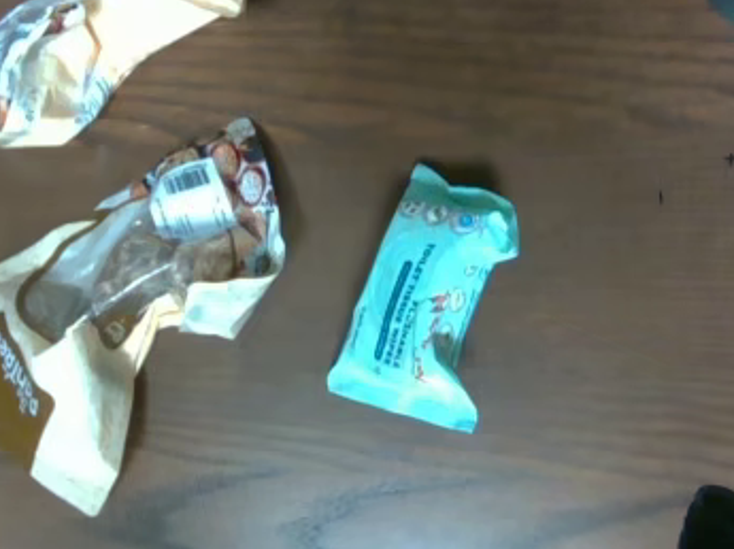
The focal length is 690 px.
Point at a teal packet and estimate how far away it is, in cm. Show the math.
Position in the image: (454, 226)
Edges: (397, 411), (485, 192)
Apparent size = √((485 - 397)² + (411 - 192)²) = 236 px
True size ≈ 11.2 cm
Depth = focal length × true size / apparent size = 690 × 11.2 / 236 = 32.7 cm
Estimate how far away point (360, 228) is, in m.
0.375
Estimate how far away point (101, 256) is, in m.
0.383
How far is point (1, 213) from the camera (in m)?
0.414
